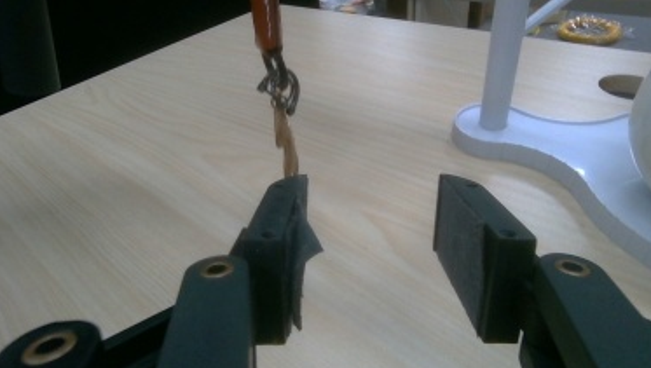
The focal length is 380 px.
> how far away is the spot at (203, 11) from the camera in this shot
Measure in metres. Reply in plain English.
The camera sees the spot at (203, 11) at a depth of 0.757 metres.
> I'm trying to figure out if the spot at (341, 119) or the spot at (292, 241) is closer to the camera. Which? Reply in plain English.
In the depth comparison of the spot at (341, 119) and the spot at (292, 241), the closer one is the spot at (292, 241).
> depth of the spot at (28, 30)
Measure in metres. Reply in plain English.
From the viewpoint of this photo, the spot at (28, 30) is 0.185 metres away.
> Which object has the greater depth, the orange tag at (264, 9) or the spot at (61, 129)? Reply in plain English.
Comparing how far the orange tag at (264, 9) and the spot at (61, 129) are from the camera, the farther is the spot at (61, 129).
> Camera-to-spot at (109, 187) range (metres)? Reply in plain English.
The spot at (109, 187) lies at roughly 0.314 metres from the camera.
